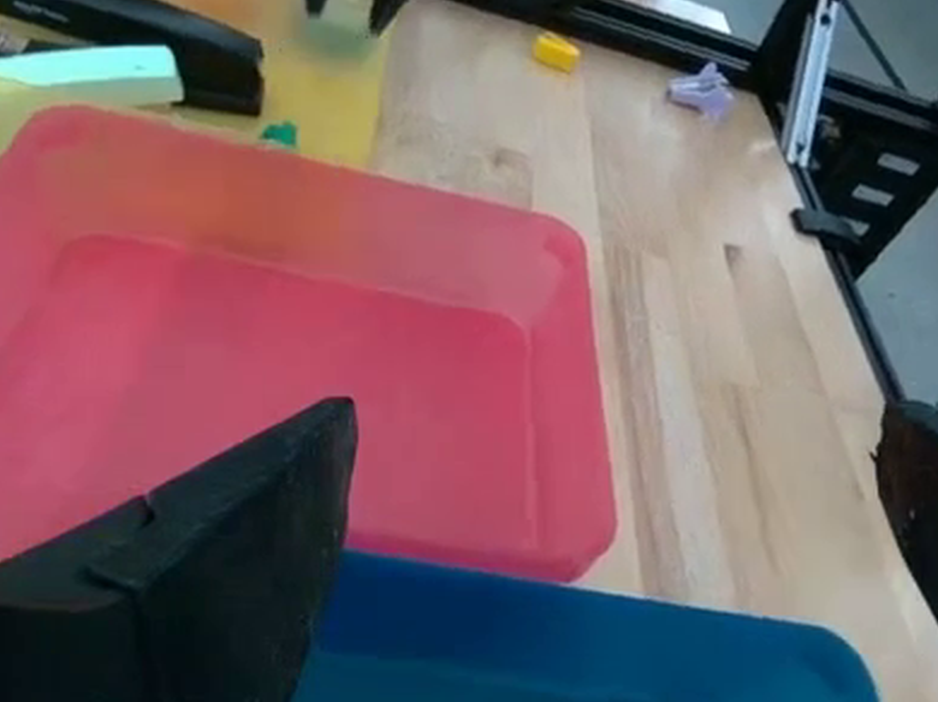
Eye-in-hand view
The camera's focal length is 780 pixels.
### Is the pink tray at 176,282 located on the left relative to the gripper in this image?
yep

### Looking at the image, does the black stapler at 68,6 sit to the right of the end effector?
nope

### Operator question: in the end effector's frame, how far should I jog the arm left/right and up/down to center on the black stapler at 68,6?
left 10.4 in, then up 2.2 in

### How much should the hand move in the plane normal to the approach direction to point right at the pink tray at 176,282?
left 7.3 in, then down 2.8 in

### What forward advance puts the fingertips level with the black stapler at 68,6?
13.6 in

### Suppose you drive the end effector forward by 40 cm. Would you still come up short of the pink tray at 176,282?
nope

